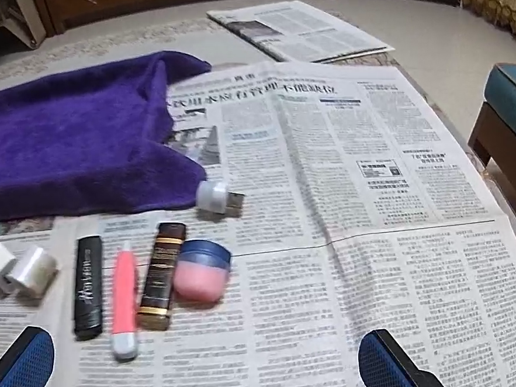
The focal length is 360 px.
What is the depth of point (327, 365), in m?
0.20
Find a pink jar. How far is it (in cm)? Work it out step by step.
Location: (202, 276)
Opposite edges: (195, 304), (208, 240)
Size in pixels = √((208 − 195)² + (304 − 240)²) = 65 px
Actual size ≈ 4.3 cm
Depth = focal length × actual size / size in pixels = 360 × 4.3 / 65 = 23.8 cm
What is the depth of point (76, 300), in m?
0.23
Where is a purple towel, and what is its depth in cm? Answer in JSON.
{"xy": [47, 144], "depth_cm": 36.6}
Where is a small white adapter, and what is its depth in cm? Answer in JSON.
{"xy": [220, 196], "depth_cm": 26.6}
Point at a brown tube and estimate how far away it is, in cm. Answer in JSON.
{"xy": [161, 276], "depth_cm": 24.0}
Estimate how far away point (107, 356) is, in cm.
21.8
